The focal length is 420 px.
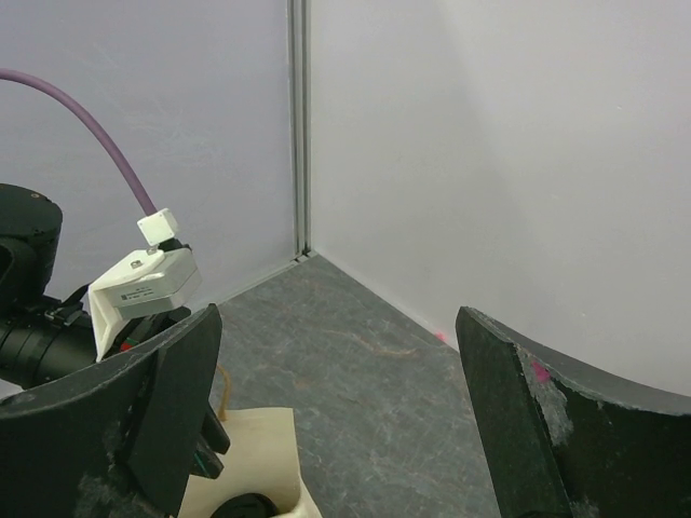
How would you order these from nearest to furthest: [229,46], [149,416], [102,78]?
[149,416] → [102,78] → [229,46]

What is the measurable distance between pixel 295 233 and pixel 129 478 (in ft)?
3.107

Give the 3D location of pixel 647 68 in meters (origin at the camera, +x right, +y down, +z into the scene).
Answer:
(0.318, -0.200, 0.437)

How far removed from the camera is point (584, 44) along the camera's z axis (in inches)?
18.47

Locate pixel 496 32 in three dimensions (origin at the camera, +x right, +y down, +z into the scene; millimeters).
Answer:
(194, -289, 533)

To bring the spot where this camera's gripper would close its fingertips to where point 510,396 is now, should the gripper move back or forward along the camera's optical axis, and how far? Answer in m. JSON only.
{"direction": "back", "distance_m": 0.044}

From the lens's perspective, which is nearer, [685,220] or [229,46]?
[685,220]

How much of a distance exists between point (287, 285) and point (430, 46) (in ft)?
1.758

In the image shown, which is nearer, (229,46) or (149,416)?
(149,416)

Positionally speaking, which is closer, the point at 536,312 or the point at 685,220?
the point at 685,220

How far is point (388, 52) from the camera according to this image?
0.660 m

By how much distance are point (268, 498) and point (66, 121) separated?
0.569 m

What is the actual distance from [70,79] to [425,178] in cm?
54.0

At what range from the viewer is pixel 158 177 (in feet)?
2.378

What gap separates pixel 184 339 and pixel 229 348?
27.01 inches

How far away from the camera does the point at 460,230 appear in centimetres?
69.2

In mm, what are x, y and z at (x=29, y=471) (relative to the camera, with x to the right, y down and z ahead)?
(-45, 30, 60)

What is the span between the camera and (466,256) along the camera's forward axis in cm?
70.4

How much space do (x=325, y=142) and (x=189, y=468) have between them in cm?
79.0

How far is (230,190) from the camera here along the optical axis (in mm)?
839

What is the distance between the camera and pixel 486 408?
122mm

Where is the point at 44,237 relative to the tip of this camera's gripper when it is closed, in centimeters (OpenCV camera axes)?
(-17.6, -3.4, 10.0)

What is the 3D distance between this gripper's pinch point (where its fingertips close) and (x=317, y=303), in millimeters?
729

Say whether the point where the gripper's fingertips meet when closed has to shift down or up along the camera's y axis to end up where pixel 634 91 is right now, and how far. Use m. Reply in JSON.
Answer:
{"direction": "up", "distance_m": 0.203}

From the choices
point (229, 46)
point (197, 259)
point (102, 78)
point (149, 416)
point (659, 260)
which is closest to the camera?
point (149, 416)

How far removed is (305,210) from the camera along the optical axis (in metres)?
0.983

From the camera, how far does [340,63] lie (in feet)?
2.426
